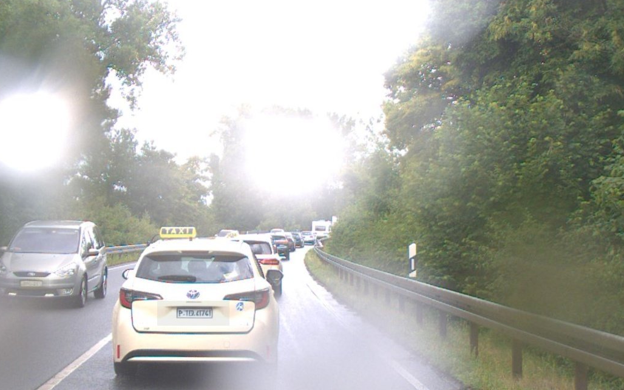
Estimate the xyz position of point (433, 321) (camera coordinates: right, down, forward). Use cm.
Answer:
(213, 211, 1731)

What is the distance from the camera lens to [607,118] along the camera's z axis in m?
17.8

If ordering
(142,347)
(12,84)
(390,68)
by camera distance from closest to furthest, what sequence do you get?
(142,347), (390,68), (12,84)

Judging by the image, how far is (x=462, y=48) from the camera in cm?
2192

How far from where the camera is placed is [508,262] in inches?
598

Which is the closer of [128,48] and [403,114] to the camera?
[403,114]

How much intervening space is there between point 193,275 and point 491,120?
9.75m

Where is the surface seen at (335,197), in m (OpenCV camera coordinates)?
(1.84, 0.18, 77.54)

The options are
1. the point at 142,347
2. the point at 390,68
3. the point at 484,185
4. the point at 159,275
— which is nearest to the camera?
the point at 142,347

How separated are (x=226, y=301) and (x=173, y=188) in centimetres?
7065

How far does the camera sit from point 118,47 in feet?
239

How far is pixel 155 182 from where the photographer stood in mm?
78774

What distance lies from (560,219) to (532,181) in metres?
1.04

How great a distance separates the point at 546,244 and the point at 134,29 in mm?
57442

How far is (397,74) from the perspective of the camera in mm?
27546

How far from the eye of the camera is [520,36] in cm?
2028

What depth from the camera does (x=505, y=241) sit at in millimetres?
15402

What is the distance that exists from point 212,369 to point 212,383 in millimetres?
151

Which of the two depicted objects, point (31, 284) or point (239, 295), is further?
point (31, 284)

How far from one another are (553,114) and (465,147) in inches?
64.3

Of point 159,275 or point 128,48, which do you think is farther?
point 128,48

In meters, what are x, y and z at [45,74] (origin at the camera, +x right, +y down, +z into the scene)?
(-10.27, -4.46, 37.43)

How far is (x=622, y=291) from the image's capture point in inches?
440
